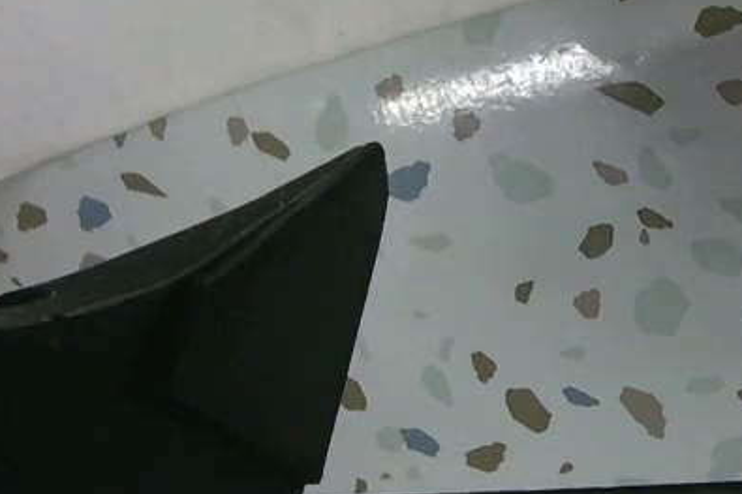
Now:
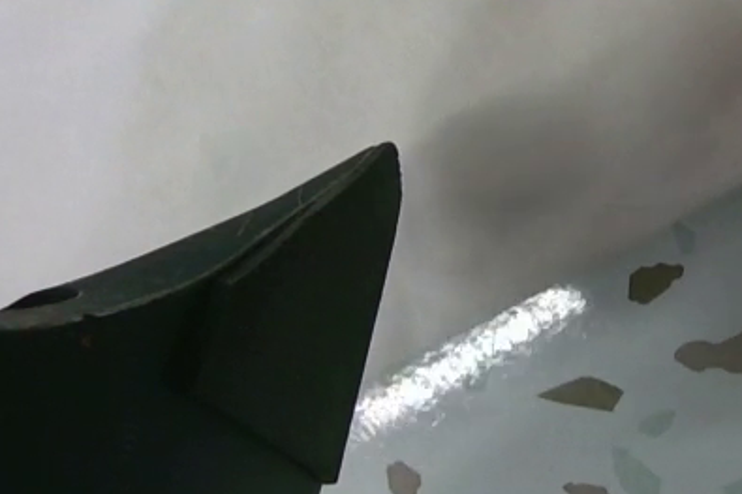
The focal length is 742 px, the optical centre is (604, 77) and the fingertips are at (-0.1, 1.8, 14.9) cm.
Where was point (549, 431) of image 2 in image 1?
[595, 116]
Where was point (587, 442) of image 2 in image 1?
[622, 134]
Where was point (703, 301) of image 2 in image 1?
out of view
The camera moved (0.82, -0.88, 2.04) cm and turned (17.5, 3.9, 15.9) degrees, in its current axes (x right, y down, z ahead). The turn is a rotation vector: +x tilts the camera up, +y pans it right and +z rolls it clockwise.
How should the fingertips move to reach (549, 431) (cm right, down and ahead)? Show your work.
Match in image 1: (595, 116)
Lens distortion: small
With the camera's turn undone = (595, 116) rotated by (-17.5, -3.9, -15.9) degrees = (587, 360)
Parallax in y = 360 - 431 = -71 px
Pixels from centre = 360 - 77 = 283 px
Depth = (focal length * move down - pixels from centre * move ahead) / parallax = (742 * (-0.88) - 283 * 2.04) / (-71) = (-652.96 - 577.32) / (-71) = -1230.28 / (-71) = 17.3 cm
Right of the camera = (x - centre x) * depth / focal length = (549 - 604) * 17.3 / 742 = -1.3 cm
Down from the camera = (y - centre y) * depth / focal length = (431 - 77) * 17.3 / 742 = 8.3 cm
Offset = (right, down, depth) - fingertips = (-1.3, 8.3, 17.3) - (-0.1, 1.8, 14.9) = (-1.2, 6.5, 2.4) cm
Between the fingers? no
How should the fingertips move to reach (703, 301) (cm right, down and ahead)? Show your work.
Match in image 1: out of view, so can't triangulate
Depth ≈ 15.9 cm
Right of the camera = (x - centre x) * depth / focal length = (703 - 604) * 15.9 / 742 = 2.1 cm
Down from the camera = (y - centre y) * depth / focal length = (301 - 77) * 15.9 / 742 = 4.8 cm
Offset = (right, down, depth) - fingertips = (2.1, 4.8, 15.9) - (-0.1, 1.8, 14.9) = (2.2, 3.0, 1.0) cm
Between the fingers? no
